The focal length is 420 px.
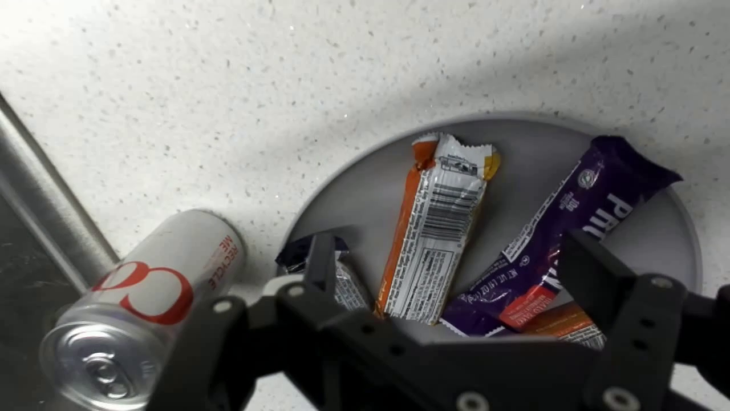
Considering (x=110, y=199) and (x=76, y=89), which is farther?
(x=110, y=199)

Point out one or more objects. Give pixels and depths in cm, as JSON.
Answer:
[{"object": "black-and-silver bar", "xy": [349, 288], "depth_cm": 26.3}]

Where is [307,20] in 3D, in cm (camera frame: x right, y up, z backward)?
(-3.1, 9.1, -21.2)

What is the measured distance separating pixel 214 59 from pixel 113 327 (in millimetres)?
139

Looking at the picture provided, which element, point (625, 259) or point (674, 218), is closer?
point (674, 218)

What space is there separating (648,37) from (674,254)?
0.126 metres

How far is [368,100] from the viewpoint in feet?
0.747

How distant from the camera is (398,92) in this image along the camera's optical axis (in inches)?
8.85

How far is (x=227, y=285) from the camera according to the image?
0.794ft

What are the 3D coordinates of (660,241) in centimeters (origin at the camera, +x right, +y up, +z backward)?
(17.1, -2.4, -24.4)

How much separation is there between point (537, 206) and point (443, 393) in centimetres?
19.7

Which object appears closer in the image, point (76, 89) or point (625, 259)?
point (76, 89)

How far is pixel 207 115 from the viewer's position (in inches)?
9.29

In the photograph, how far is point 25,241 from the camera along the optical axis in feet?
0.936

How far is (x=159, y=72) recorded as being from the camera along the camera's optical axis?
0.227 m

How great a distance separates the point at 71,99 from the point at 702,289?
40.1 centimetres

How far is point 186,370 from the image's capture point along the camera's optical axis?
8.4cm

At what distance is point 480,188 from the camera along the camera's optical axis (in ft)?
0.740
